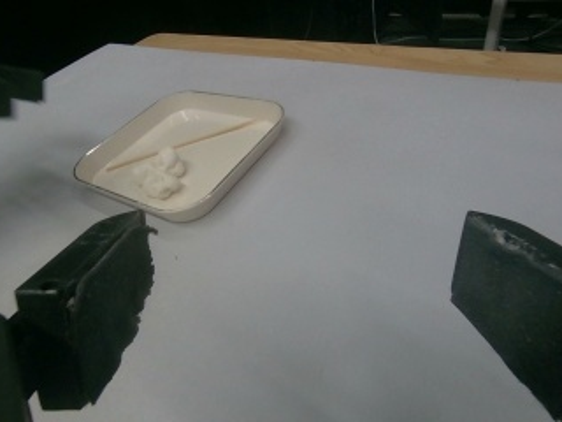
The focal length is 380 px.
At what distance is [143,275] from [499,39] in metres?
1.811

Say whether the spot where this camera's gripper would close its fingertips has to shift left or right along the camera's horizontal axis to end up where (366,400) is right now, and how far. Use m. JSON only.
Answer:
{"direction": "right", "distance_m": 0.034}

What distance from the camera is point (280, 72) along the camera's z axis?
1.408 feet

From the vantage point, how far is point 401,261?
0.221 meters

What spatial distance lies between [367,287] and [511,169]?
0.133m

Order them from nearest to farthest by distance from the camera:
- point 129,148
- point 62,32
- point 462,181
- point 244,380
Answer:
point 244,380, point 462,181, point 129,148, point 62,32

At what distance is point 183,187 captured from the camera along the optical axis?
304 millimetres

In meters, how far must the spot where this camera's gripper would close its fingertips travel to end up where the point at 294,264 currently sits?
0.121

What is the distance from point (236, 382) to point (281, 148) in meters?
0.193

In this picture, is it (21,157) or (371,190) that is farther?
(21,157)

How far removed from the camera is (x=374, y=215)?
0.818ft

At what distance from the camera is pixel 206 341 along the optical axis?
0.204m

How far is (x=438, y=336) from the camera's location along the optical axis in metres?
0.186

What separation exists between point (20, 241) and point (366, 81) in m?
0.338

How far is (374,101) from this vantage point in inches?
13.77

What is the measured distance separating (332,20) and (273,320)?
5.533 feet

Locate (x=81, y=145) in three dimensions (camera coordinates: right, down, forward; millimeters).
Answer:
(-209, -69, 390)

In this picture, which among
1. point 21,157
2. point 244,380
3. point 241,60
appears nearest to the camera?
point 244,380

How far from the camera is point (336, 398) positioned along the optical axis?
173 mm

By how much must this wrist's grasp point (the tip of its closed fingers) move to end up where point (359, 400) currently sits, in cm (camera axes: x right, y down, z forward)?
(3.1, 7.8, 5.9)

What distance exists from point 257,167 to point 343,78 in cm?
15.6

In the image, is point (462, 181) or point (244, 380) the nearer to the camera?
point (244, 380)

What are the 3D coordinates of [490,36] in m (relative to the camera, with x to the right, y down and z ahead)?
(0.802, -0.669, 1.490)

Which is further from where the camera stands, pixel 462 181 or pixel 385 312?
pixel 462 181

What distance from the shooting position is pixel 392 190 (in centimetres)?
26.2

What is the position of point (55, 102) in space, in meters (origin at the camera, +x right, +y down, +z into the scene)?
(-0.299, -0.143, 0.489)

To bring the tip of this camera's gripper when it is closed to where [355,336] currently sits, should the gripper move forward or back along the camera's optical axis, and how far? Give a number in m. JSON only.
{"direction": "forward", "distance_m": 0.080}
